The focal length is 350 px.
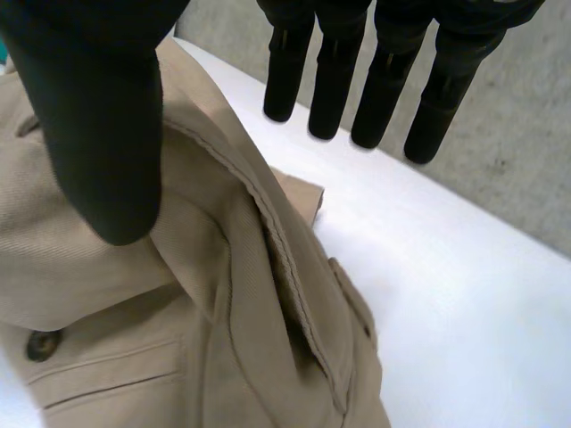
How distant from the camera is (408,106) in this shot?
57.1 cm

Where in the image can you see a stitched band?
(284,257)

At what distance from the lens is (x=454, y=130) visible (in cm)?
55.1

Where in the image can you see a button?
[41,344]
